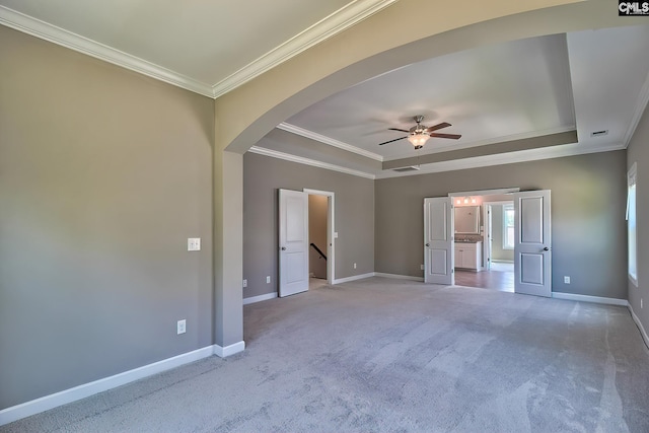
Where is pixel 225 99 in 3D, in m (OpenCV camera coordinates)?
(-0.99, -1.16, 3.09)

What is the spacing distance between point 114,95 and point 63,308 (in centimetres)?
171

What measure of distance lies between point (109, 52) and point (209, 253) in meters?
1.89

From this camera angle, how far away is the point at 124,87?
2621 millimetres

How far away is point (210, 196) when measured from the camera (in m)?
3.12

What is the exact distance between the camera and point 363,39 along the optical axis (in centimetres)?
201

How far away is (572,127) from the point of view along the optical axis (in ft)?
15.8

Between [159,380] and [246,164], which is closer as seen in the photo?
[159,380]

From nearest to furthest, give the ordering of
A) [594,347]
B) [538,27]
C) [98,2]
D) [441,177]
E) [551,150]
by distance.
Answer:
[538,27]
[98,2]
[594,347]
[551,150]
[441,177]

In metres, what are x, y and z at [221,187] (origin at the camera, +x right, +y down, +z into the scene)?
(-1.02, -0.29, 3.07)

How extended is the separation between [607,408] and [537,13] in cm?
264

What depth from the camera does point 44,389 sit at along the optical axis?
222 cm

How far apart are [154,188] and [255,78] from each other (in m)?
1.33

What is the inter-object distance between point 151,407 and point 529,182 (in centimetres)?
661

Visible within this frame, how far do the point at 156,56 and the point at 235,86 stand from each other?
68 centimetres

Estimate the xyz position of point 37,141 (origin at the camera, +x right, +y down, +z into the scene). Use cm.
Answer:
(-205, -54, 221)

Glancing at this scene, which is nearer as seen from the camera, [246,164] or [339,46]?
[339,46]

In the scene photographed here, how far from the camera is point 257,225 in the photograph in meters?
5.38

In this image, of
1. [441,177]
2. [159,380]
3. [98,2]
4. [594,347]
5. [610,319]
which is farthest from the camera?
[441,177]

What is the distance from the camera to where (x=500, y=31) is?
5.40 feet

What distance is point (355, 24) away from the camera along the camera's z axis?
2.05m

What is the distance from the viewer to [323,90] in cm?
242

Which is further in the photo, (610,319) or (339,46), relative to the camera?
(610,319)
